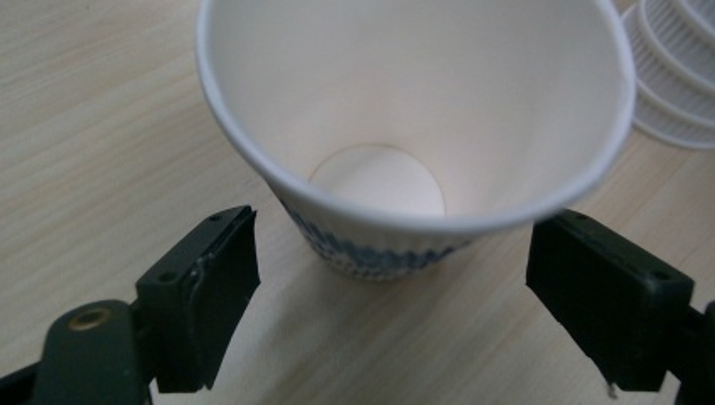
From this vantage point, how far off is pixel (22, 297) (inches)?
5.1
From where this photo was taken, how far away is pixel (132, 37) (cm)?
17.7
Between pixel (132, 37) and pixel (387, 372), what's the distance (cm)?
19.0
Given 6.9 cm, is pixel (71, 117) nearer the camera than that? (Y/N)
N
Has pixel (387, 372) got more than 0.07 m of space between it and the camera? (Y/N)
Y
